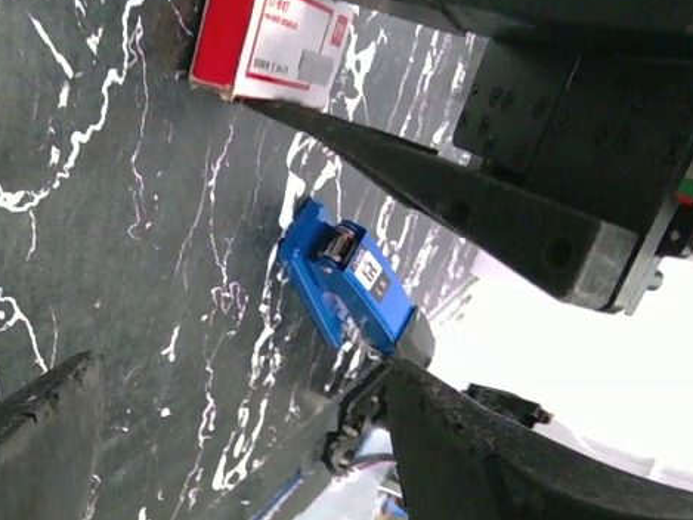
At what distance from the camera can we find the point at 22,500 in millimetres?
88

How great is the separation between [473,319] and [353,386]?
380 millimetres

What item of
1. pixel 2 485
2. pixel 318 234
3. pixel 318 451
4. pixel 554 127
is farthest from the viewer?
pixel 318 451

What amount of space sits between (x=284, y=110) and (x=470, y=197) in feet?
0.211

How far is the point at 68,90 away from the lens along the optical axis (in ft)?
0.483

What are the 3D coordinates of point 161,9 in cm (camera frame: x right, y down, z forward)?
(-4.9, -6.6, 16.6)

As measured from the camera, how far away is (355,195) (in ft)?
1.153

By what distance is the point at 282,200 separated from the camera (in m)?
0.274

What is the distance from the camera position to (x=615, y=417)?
0.808 m

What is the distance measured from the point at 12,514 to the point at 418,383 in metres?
0.075

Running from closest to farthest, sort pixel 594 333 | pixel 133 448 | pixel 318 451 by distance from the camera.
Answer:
pixel 133 448, pixel 318 451, pixel 594 333

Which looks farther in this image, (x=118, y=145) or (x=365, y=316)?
(x=365, y=316)

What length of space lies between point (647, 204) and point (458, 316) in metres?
0.710

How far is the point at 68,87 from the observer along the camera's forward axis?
147mm

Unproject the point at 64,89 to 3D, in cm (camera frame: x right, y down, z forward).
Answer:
(-6.7, -4.1, 14.6)

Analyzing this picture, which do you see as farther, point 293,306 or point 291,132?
point 293,306

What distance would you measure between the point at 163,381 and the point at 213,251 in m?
0.056

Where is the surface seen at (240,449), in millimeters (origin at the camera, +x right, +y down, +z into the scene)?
(-60, 106, 348)

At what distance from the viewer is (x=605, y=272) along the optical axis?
16.3cm

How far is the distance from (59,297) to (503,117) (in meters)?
0.151

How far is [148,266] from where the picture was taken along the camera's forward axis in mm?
204

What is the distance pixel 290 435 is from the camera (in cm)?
42.4

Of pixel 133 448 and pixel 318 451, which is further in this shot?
pixel 318 451
